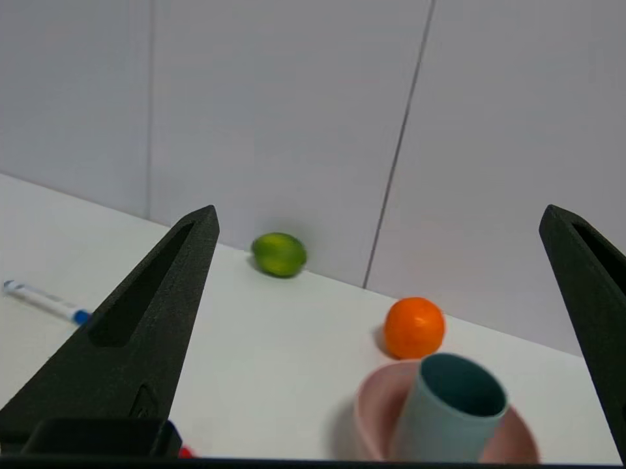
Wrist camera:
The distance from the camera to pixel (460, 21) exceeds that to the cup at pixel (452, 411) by 22.0 cm.
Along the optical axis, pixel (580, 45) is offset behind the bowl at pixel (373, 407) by 9.6 cm.
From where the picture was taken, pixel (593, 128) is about 50.1 cm away.
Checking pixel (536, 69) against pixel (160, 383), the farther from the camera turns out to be pixel (536, 69).
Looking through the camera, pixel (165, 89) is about 68.7 cm away.
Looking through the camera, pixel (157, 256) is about 9.9 cm away.
